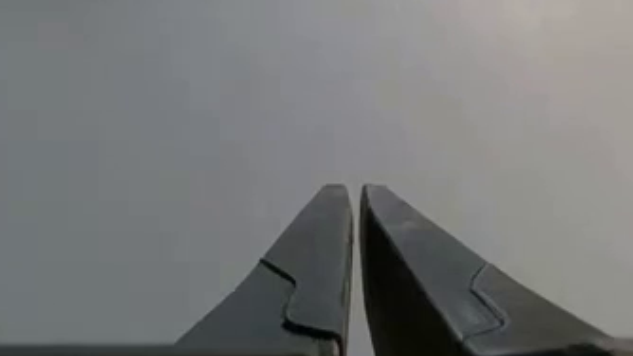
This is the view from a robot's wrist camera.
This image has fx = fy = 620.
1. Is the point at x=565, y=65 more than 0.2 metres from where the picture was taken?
yes
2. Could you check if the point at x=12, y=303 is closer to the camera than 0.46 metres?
yes
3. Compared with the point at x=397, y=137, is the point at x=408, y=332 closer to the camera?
yes
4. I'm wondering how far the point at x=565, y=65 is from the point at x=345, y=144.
approx 0.145 metres
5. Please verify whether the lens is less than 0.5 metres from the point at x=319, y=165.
yes
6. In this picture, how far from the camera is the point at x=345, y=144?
0.269 metres or so.
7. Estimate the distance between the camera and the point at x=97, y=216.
The camera is 0.228 metres from the point at x=97, y=216.
